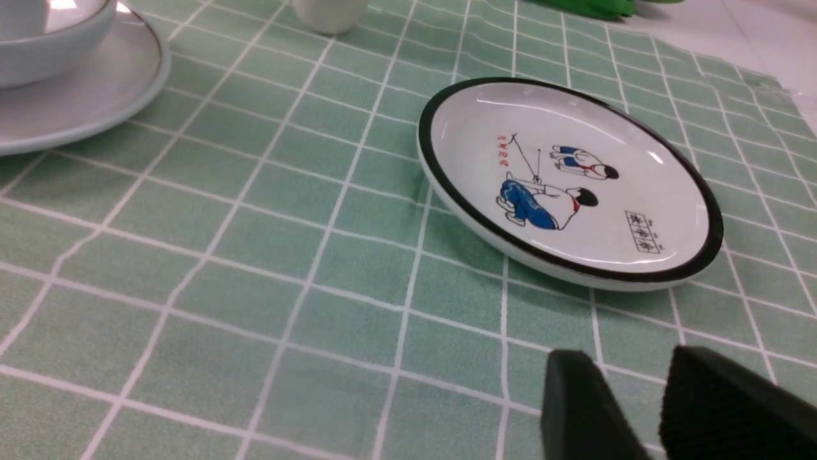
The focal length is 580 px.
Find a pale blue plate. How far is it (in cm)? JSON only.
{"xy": [82, 96], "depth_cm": 31.2}
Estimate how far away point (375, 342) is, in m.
0.255
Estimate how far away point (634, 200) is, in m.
0.367
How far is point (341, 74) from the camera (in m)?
0.409
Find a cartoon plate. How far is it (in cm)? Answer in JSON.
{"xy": [568, 185], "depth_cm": 36.4}
